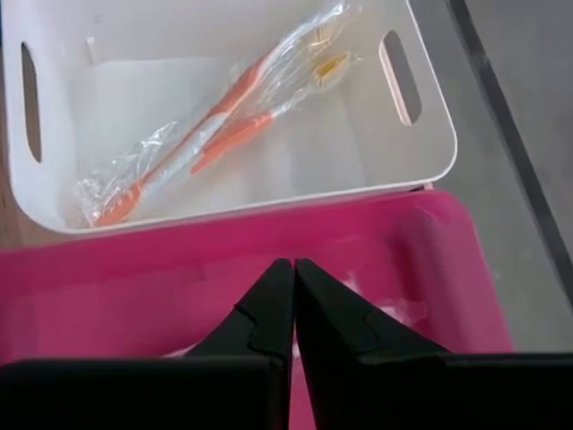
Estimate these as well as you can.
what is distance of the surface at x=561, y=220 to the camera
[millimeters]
1451 millimeters.
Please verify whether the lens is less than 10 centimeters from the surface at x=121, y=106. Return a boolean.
False
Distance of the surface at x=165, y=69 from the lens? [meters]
Estimated at 0.248 meters.
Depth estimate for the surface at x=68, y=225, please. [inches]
6.4 inches.
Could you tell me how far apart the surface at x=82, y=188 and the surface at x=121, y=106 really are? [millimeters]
I get 80 millimeters.
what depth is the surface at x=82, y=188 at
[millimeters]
About 176 millimeters from the camera.
